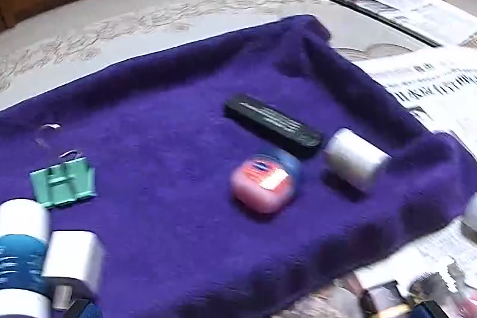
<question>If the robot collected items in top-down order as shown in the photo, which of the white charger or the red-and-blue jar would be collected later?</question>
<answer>the white charger</answer>
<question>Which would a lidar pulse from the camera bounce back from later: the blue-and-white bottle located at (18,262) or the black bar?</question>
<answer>the black bar</answer>
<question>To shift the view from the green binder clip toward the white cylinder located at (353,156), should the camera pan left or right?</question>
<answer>right</answer>
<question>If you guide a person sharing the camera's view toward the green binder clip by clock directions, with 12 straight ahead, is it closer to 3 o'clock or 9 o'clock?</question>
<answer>9 o'clock</answer>
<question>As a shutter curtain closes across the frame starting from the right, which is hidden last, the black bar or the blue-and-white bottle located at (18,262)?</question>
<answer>the blue-and-white bottle</answer>
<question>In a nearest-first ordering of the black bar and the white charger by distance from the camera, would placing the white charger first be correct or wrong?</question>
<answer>correct</answer>
